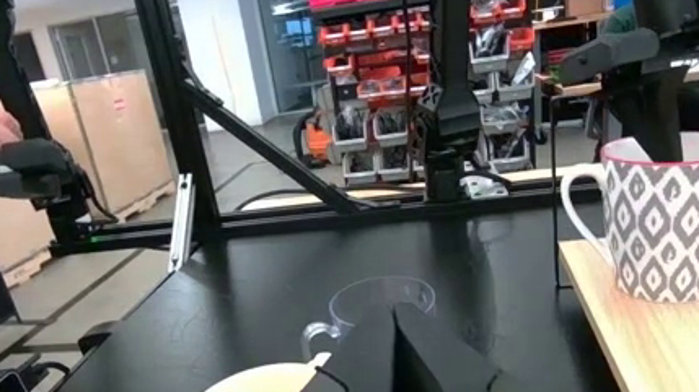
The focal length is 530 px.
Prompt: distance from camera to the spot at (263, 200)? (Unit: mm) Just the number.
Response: 804

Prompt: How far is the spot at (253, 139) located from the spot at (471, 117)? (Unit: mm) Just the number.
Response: 261

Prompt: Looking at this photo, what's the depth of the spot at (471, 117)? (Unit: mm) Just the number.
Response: 619

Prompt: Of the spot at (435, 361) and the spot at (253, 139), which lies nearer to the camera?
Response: spot at (435, 361)

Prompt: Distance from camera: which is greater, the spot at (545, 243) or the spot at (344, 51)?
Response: spot at (344, 51)

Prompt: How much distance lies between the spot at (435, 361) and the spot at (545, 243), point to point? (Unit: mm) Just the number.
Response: 504

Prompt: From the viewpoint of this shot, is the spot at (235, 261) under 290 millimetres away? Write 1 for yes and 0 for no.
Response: 0

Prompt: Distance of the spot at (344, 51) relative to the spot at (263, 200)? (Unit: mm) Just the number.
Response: 1047

